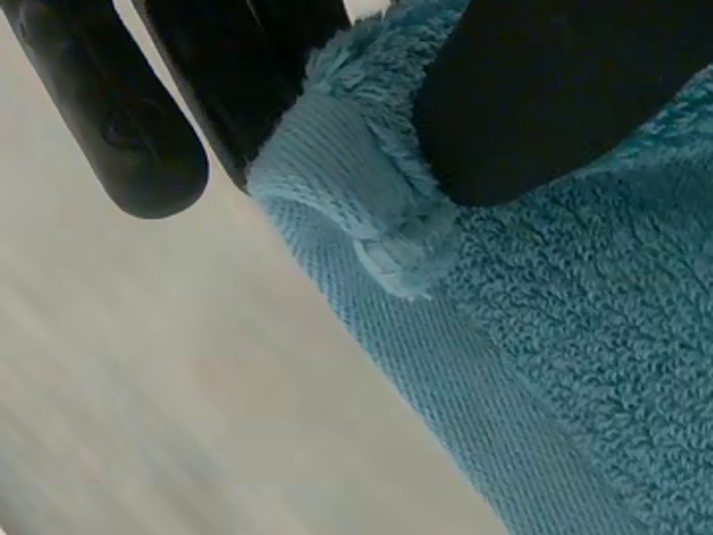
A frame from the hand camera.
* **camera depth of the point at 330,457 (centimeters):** 53
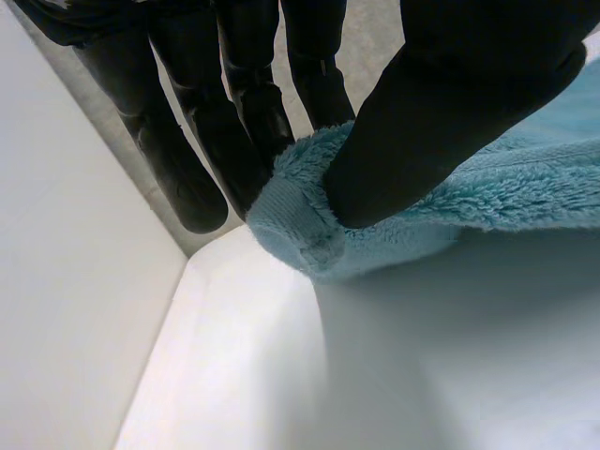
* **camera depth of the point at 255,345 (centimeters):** 33
